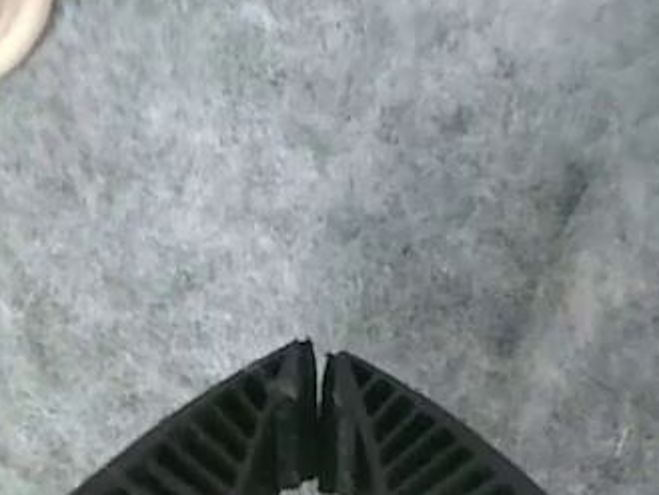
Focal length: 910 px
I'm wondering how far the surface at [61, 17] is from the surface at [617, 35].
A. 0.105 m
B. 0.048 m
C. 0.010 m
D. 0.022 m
A. 0.105 m
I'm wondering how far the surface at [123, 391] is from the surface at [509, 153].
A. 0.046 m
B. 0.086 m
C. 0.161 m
B. 0.086 m
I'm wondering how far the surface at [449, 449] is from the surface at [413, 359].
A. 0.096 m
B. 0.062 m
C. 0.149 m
B. 0.062 m
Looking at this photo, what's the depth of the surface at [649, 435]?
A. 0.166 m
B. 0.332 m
A. 0.166 m
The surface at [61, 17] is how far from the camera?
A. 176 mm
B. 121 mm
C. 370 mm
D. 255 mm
A. 176 mm
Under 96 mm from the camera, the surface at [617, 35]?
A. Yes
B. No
B. No
